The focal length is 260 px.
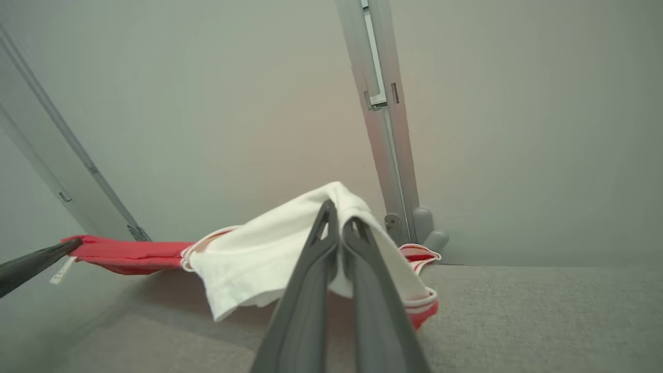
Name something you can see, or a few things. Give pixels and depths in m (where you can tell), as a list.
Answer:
- grey metal post [383, 130]: 0.425 m
- white sleeve [259, 259]

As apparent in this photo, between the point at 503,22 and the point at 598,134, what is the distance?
0.655 feet

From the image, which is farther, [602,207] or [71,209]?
[71,209]

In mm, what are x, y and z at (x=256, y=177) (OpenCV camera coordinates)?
(-160, -17, 554)

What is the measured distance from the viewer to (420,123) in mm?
400

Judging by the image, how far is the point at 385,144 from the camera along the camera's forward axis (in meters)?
0.438

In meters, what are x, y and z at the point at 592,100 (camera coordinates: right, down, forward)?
(0.335, -0.110, 0.308)

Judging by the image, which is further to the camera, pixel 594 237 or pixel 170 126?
pixel 170 126

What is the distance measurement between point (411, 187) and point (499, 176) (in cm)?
13.9

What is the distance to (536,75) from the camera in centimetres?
31.7

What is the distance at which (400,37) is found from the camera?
0.345m

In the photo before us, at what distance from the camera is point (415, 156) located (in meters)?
0.430

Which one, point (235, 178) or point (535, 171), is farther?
point (235, 178)

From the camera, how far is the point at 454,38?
1.070 ft

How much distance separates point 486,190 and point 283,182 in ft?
1.241

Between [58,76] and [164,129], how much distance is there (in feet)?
1.133

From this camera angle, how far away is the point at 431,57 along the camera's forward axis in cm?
34.7

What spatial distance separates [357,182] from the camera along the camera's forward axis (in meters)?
0.489
